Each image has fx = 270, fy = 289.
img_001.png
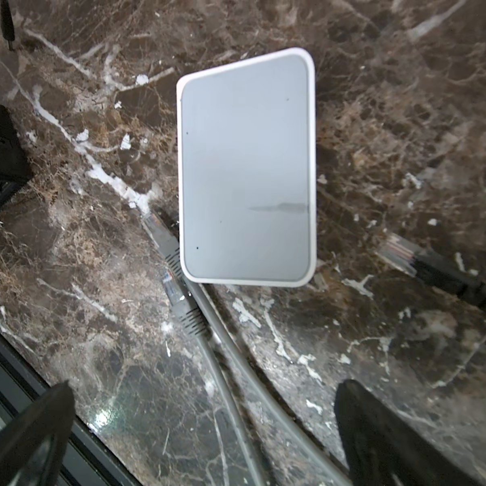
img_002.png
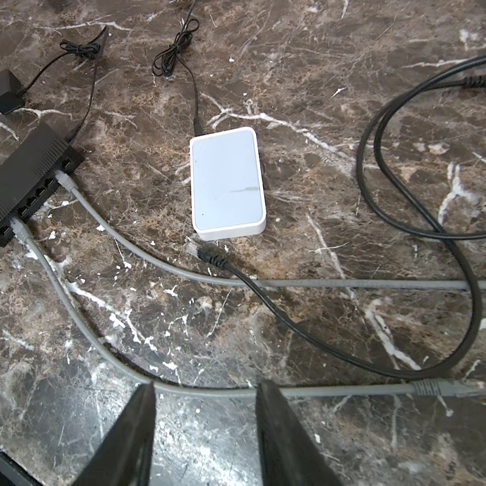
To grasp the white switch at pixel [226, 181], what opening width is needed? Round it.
7 cm
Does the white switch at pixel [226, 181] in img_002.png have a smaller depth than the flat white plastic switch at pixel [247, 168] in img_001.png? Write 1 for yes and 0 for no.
0
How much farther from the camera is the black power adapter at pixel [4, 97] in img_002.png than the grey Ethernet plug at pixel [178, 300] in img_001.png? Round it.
22 cm
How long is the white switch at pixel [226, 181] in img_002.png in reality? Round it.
11 cm
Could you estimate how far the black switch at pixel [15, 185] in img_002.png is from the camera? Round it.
32 cm
